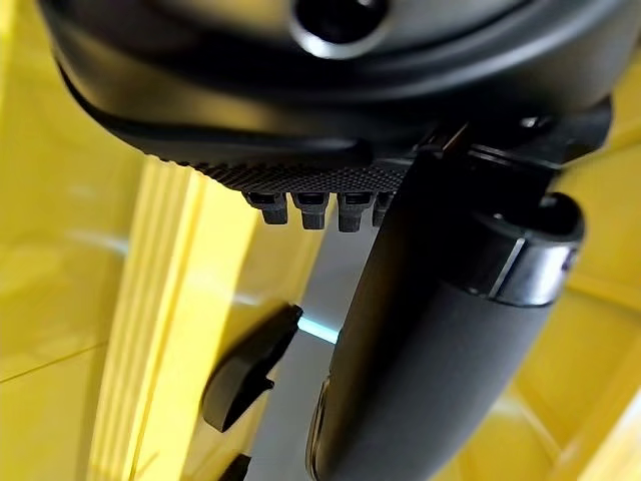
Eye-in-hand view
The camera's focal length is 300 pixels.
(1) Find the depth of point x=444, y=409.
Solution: 2.5 inches
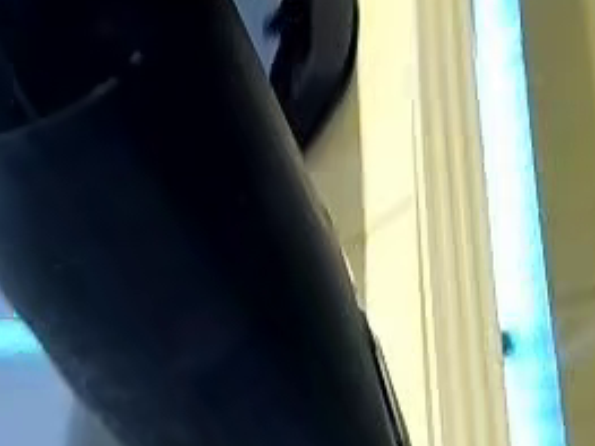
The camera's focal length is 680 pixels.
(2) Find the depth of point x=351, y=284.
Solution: 3.0 inches
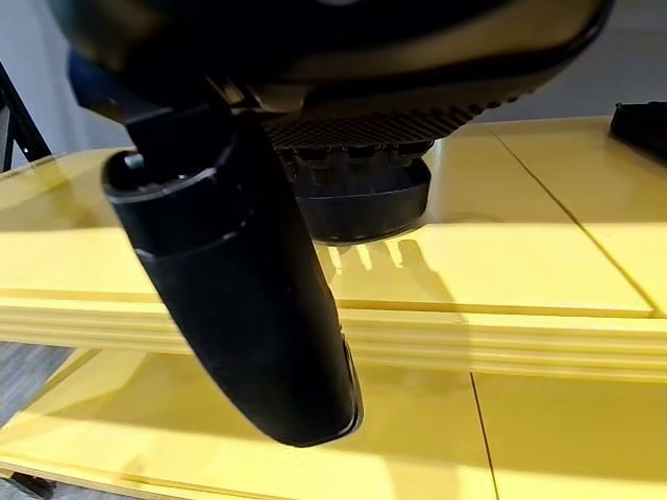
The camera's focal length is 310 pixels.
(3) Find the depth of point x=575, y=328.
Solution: 5.6 inches
